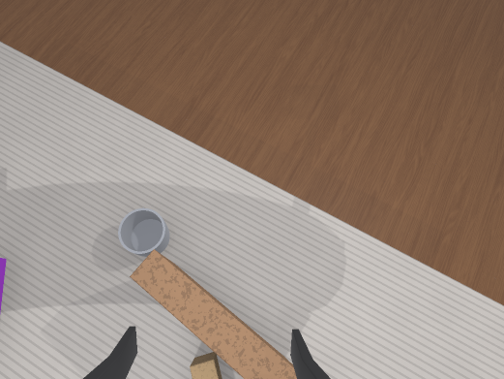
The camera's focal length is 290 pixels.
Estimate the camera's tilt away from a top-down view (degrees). 22
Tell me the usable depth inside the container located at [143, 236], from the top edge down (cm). 3
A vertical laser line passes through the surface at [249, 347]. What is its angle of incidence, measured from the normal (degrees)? 0
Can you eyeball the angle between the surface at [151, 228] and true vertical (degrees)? 90
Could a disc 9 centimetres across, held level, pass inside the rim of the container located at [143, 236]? no
